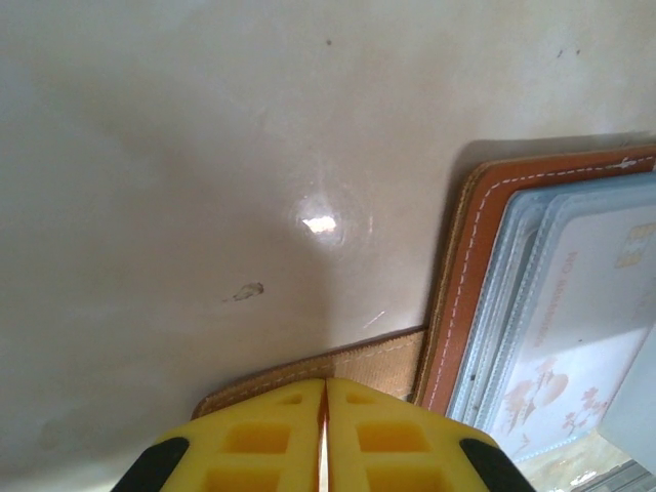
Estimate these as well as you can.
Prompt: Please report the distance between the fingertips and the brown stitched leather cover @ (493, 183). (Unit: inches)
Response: 2.3

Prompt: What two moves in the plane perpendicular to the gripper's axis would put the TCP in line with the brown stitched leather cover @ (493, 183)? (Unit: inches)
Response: right 1.3; up 1.9

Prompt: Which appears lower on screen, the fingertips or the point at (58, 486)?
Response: the point at (58, 486)

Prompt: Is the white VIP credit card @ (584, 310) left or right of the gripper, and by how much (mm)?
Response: right 64

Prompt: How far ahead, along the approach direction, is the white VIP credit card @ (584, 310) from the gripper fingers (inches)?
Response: 0.5

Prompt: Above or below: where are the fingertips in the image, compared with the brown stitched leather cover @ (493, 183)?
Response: below

